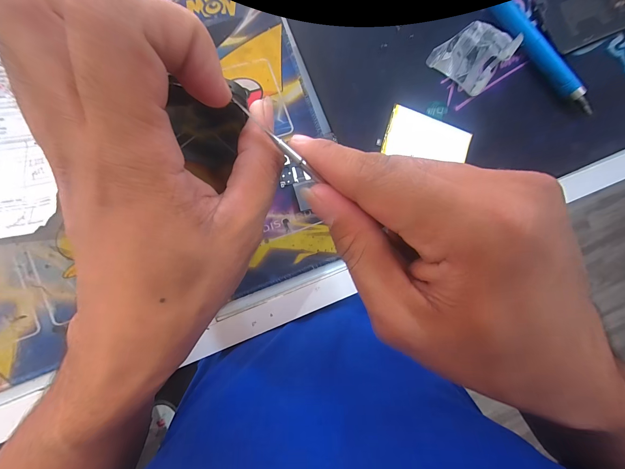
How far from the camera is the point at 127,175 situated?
0.089 m

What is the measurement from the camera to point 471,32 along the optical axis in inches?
11.63

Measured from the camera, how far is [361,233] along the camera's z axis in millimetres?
114

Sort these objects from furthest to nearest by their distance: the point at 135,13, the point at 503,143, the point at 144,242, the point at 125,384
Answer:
the point at 503,143, the point at 125,384, the point at 144,242, the point at 135,13

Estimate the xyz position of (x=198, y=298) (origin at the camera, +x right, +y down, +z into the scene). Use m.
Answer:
(-0.048, 0.027, 0.117)

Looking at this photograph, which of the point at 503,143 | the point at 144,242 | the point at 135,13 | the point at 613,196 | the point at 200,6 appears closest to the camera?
the point at 135,13

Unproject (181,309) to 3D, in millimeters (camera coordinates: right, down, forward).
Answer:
(-54, 31, 114)

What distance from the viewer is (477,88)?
30.4cm

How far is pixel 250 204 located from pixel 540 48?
0.387 metres

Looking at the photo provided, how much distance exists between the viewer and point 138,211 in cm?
9.3

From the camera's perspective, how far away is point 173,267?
105 mm

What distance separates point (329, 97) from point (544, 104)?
0.257 metres

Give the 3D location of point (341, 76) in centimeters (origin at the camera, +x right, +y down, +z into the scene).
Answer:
(3.0, -16.1, 28.3)

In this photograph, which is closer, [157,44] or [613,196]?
[157,44]

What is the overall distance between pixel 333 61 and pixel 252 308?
259mm

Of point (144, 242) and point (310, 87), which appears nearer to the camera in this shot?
point (144, 242)

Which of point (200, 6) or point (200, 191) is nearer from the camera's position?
point (200, 191)

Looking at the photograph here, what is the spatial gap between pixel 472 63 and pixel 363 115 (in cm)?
14.2

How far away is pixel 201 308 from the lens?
0.395ft

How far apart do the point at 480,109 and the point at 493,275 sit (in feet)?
0.980

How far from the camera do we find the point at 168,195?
0.096 meters

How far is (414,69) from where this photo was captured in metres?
0.295

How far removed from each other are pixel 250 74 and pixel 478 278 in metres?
0.272
